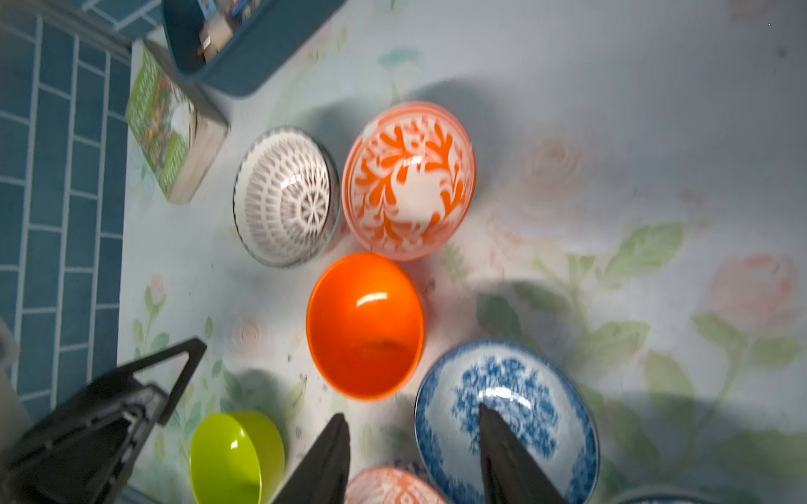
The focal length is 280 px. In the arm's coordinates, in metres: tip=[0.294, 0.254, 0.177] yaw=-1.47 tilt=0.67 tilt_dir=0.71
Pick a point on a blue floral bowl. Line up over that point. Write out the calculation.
Blue floral bowl: at (494, 373)
Going straight down, the gripper lands at: (478, 348)
Error right in the image ≈ 0.007 m
Error up in the image ≈ -0.024 m
Image right, in the arm's axes = (cos(yaw), sin(yaw)) = (cos(-1.47), sin(-1.47)) = (0.101, -0.995)
Image up, in the arm's axes = (-sin(yaw), cos(yaw)) = (0.995, 0.101)
Move = error right × image right + error up × image up = 0.007 × (0.101, -0.995) + (-0.024) × (0.995, 0.101) = (-0.023, -0.009) m
Goal = tip + move = (0.294, 0.254) + (-0.023, -0.009) = (0.271, 0.245) m
Distance to move = √((-0.023)² + (-0.009)²) = 0.025 m
Already lined up (within 0.02 m)? 0.025 ≥ 0.02, so no
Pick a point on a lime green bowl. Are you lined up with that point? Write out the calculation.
Lime green bowl: at (236, 447)
Going straight down, the gripper lands at: (478, 348)
Error right in the image ≈ -0.291 m
Error up in the image ≈ -0.139 m
Image right, in the arm's axes = (cos(yaw), sin(yaw)) = (cos(-1.47), sin(-1.47)) = (0.101, -0.995)
Image up, in the arm's axes = (-sin(yaw), cos(yaw)) = (0.995, 0.101)
Move = error right × image right + error up × image up = -0.291 × (0.101, -0.995) + (-0.139) × (0.995, 0.101) = (-0.168, 0.276) m
Goal = tip + move = (0.294, 0.254) + (-0.168, 0.276) = (0.126, 0.530) m
Distance to move = √((-0.168)² + 0.276²) = 0.323 m
Lined up (within 0.02 m)? 0.323 ≥ 0.02, so no
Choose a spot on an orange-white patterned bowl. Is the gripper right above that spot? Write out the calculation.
Orange-white patterned bowl: at (410, 165)
Going straight down, the gripper lands at: (478, 348)
Error right in the image ≈ -0.065 m
Error up in the image ≈ 0.145 m
Image right, in the arm's axes = (cos(yaw), sin(yaw)) = (cos(-1.47), sin(-1.47)) = (0.101, -0.995)
Image up, in the arm's axes = (-sin(yaw), cos(yaw)) = (0.995, 0.101)
Move = error right × image right + error up × image up = -0.065 × (0.101, -0.995) + 0.145 × (0.995, 0.101) = (0.138, 0.079) m
Goal = tip + move = (0.294, 0.254) + (0.138, 0.079) = (0.432, 0.333) m
Distance to move = √(0.138² + 0.079²) = 0.159 m
Lined up (within 0.02 m)? 0.159 ≥ 0.02, so no
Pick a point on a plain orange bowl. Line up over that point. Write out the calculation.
Plain orange bowl: at (365, 324)
Going straight down, the gripper lands at: (478, 348)
Error right in the image ≈ -0.111 m
Error up in the image ≈ 0.006 m
Image right, in the arm's axes = (cos(yaw), sin(yaw)) = (cos(-1.47), sin(-1.47)) = (0.101, -0.995)
Image up, in the arm's axes = (-sin(yaw), cos(yaw)) = (0.995, 0.101)
Move = error right × image right + error up × image up = -0.111 × (0.101, -0.995) + 0.006 × (0.995, 0.101) = (-0.005, 0.111) m
Goal = tip + move = (0.294, 0.254) + (-0.005, 0.111) = (0.289, 0.365) m
Distance to move = √((-0.005)² + 0.111²) = 0.111 m
Already lined up (within 0.02 m)? 0.111 ≥ 0.02, so no
